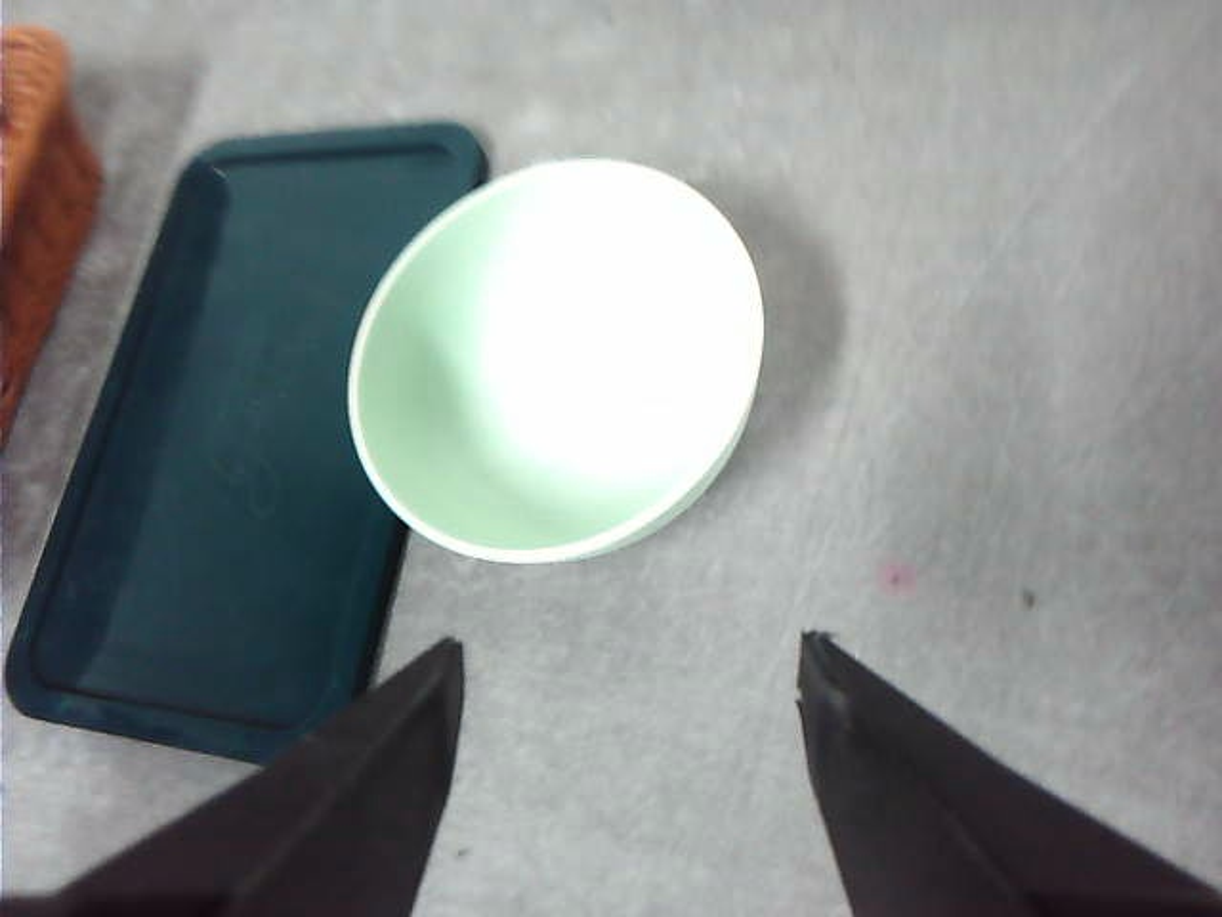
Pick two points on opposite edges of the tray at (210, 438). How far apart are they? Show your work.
Actual size ≈ 26.5 cm
Edges: (170, 745), (326, 132)
Size in pixels = √((326 - 170)² + (745 - 132)²) = 633 px
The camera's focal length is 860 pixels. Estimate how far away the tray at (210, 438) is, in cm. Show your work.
Distance = focal length · actual size / size in pixels = 860 · 26.5 / 633 = 36.0 cm
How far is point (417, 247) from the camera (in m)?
0.30
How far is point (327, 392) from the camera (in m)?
0.35
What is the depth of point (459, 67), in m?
0.40
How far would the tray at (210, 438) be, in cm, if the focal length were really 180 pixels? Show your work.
Distance = focal length · actual size / size in pixels = 180 · 26.5 / 633 = 7.5 cm
